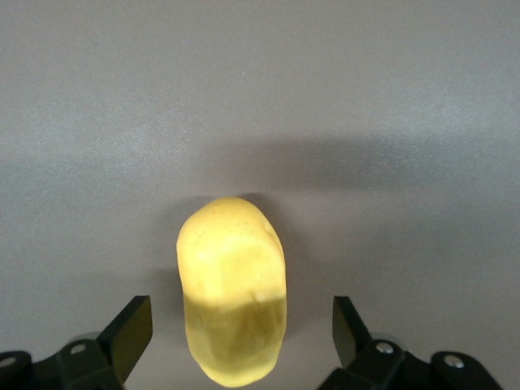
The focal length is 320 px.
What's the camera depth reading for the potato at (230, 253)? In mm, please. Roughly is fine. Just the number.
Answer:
137
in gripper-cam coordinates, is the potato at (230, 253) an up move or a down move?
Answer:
up
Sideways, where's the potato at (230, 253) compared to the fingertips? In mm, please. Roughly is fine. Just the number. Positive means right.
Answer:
-4
